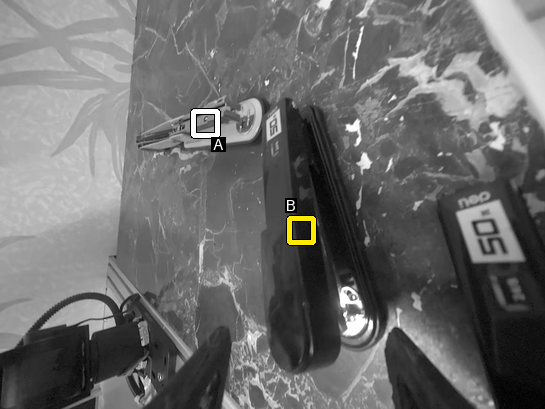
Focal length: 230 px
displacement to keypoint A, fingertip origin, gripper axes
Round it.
left: 10 centimeters, up: 5 centimeters and forward: 18 centimeters
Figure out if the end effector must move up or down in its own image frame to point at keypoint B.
up
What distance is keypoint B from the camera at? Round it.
approx. 11 centimeters
